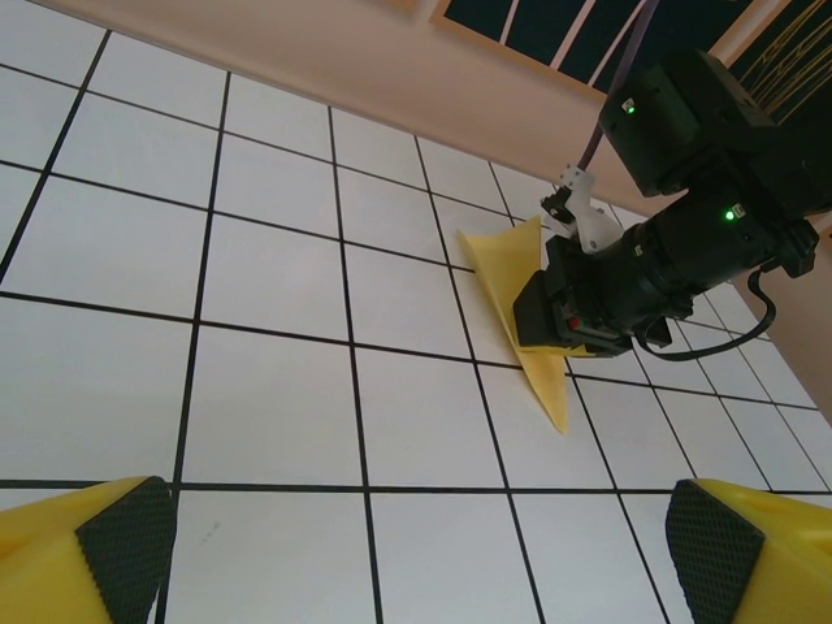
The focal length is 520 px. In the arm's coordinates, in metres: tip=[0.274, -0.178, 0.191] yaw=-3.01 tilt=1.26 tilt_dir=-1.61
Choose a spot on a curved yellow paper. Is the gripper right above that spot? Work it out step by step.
Curved yellow paper: at (503, 259)
Going straight down, the gripper lands: below the picture
Error right in the picture ≈ 0.162 m
Error up in the picture ≈ 0.310 m
Picture right, in the arm's axes = (cos(yaw), sin(yaw)) = (cos(-3.01), sin(-3.01)) = (-0.991, -0.131)
Picture up, in the arm's axes = (-sin(yaw), cos(yaw)) = (0.131, -0.991)
Move = error right * picture right + error up * picture up = 0.162 * (-0.991, -0.131) + 0.310 * (0.131, -0.991) = (-0.120, -0.328) m
Target = tip + move = (0.274, -0.178) + (-0.120, -0.328) = (0.154, -0.506) m
Length of the move = sqrt((-0.120)^2 + (-0.328)^2) = 0.349 m
Lined up (within 0.02 m)? 0.349 >= 0.02, so no
